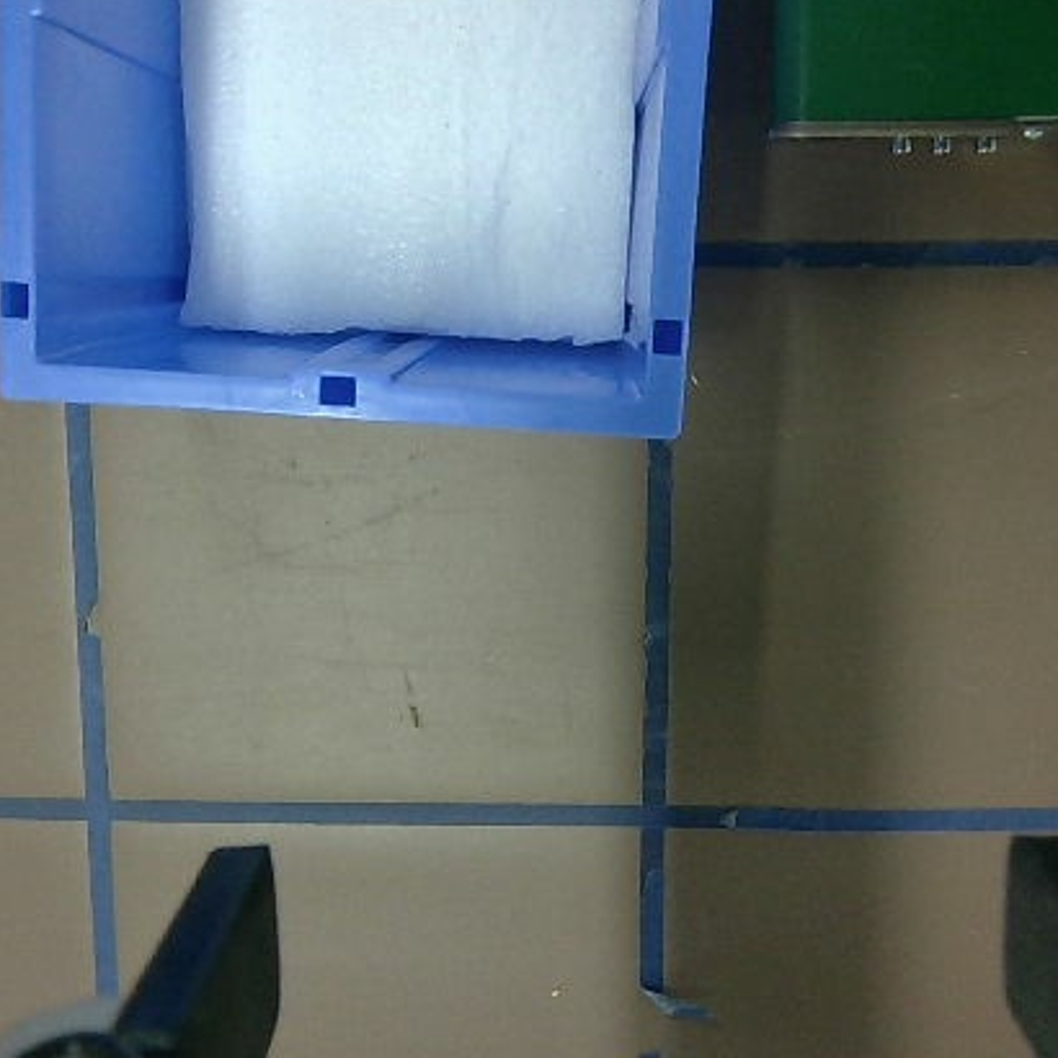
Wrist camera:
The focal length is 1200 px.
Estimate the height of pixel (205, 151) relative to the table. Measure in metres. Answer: 0.04
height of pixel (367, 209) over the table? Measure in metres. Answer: 0.03
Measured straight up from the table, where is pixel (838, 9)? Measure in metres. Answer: 0.07
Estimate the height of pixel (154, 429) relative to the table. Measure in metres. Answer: 0.00
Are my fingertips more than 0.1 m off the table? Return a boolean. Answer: True
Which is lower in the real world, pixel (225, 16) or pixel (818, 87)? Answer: pixel (225, 16)
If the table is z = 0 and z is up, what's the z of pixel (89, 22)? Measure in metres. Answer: 0.10
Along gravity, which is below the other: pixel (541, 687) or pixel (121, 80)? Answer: pixel (541, 687)
